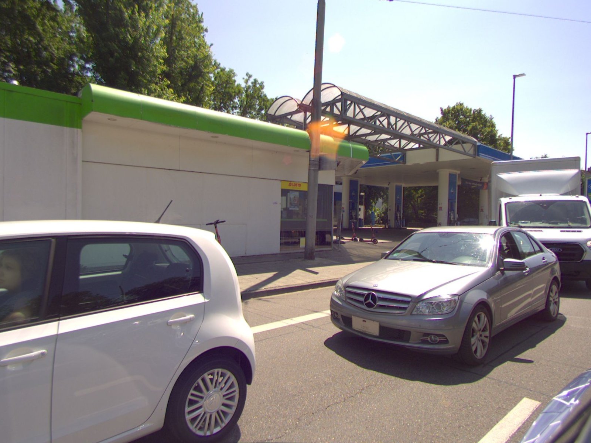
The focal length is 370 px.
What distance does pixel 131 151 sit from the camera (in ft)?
29.0

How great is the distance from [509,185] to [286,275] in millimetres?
7008

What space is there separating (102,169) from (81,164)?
50 centimetres

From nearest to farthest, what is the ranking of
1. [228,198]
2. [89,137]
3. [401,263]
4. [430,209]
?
[401,263] < [89,137] < [228,198] < [430,209]

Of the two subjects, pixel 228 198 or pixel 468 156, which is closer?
pixel 228 198

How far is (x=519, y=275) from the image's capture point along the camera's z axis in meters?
4.69

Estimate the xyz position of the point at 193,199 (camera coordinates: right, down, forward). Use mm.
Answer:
(-2857, -607, 10086)

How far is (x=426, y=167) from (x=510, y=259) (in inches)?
893

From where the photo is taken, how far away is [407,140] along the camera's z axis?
24105 millimetres

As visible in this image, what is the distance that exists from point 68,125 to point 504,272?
27.8 feet

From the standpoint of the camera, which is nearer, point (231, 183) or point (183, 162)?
point (183, 162)

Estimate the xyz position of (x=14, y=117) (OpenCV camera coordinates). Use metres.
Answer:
(-5.68, -2.02, 7.02)

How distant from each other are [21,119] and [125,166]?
2308 millimetres

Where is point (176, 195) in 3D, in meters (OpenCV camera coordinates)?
(-3.24, -0.67, 9.71)

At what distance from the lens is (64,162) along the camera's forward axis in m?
7.66

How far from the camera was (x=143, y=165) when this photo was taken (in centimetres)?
905

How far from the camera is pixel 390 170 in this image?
96.7 feet

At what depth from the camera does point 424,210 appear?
163 ft

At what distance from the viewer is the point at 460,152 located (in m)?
22.4

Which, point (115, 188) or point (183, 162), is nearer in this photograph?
point (115, 188)

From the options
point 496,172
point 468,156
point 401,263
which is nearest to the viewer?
point 401,263

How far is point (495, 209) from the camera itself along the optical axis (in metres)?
11.7

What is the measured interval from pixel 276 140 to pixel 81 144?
5.04 meters
